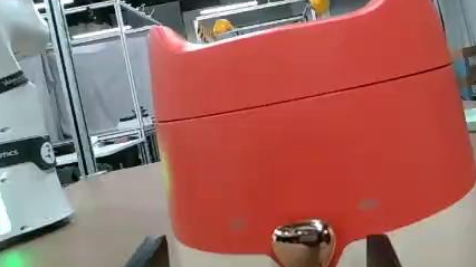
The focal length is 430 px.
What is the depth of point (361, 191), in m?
0.177
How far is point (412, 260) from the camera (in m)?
0.183
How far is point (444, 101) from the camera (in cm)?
20.0
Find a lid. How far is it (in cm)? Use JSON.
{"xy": [388, 40], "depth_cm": 18.1}
